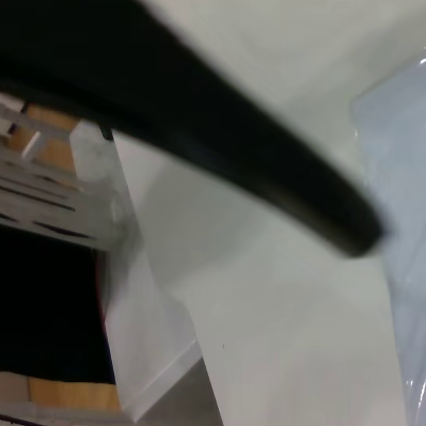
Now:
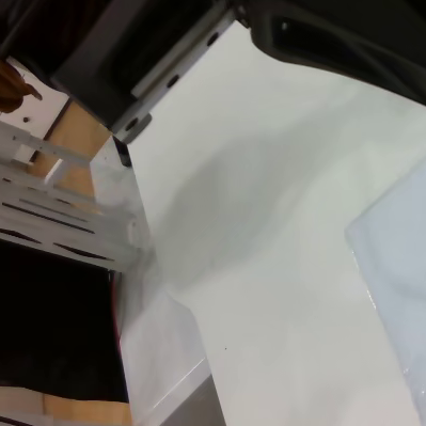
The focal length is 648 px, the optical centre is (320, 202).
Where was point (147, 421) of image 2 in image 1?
[136, 404]
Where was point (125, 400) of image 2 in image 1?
[112, 382]
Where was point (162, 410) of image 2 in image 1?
[151, 394]
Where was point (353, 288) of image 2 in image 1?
[364, 285]
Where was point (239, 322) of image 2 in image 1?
[235, 319]
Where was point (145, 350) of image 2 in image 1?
[132, 332]
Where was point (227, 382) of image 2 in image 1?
[224, 384]
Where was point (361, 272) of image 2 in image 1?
[372, 268]
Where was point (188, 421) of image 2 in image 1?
[178, 404]
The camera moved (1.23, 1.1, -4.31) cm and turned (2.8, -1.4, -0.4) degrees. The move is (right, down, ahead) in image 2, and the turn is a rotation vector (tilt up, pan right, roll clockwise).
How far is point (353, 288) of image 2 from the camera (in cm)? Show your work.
Match in image 1: (364, 285)
Lens distortion: small
Corrected for the turn = (364, 285) rotated by (-2.8, 1.4, 0.4) degrees = (380, 318)
Disparity in y = 318 − 288 = 30 px
Pixels from centre = 318 − 202 = 116 px
Depth = (focal length × move down − pixels from centre × move ahead) ÷ disparity = (648 × 1.1 − 116 × (-4.31)) ÷ 30 = (712.8 − (-499.96)) ÷ 30 = 1212.76 ÷ 30 = 40.4 cm
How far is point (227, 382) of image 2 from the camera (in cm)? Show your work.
Match in image 1: (224, 384)
Lens distortion: small
Corrected for the turn = (224, 384) rotated by (-2.8, 1.4, 0.4) degrees = (237, 417)
Disparity in y = 417 − 382 = 35 px
Pixels from centre = 417 − 202 = 215 px
Depth = (focal length × move down − pixels from centre × move ahead) ÷ disparity = (648 × 1.1 − 215 × (-4.31)) ÷ 35 = (712.8 − (-926.65)) ÷ 35 = 1639.45 ÷ 35 = 46.8 cm
